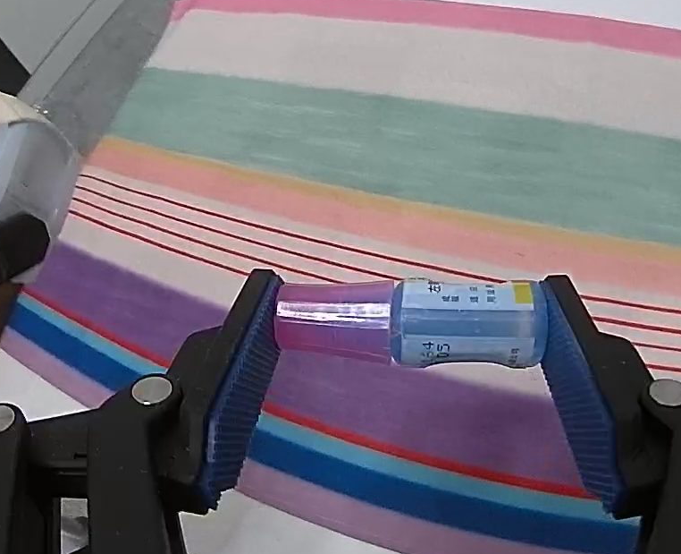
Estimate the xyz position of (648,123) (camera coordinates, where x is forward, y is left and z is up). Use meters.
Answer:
(0.337, -0.219, 0.100)

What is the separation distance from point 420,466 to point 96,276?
0.927ft

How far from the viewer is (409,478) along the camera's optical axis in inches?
11.98

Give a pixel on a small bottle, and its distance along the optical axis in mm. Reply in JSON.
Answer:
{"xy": [447, 322], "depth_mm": 103}

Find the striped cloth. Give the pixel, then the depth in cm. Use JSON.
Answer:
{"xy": [447, 134], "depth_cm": 37.9}

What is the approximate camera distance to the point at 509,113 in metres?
0.37

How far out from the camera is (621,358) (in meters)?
0.09

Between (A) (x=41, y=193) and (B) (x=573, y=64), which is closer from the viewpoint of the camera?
(A) (x=41, y=193)

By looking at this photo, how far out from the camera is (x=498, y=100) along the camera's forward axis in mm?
379

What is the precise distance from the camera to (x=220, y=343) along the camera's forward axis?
0.318 ft

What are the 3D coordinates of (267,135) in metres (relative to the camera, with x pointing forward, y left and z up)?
(0.422, 0.058, 0.109)

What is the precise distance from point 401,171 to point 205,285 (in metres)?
0.16

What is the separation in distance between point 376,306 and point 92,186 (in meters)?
0.42

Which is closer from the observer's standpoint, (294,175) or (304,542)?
(304,542)

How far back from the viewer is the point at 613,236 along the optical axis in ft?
1.05

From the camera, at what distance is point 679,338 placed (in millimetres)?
285

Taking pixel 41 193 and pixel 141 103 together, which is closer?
pixel 41 193

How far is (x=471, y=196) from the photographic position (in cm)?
35.8

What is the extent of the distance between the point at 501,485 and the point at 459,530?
3.5cm
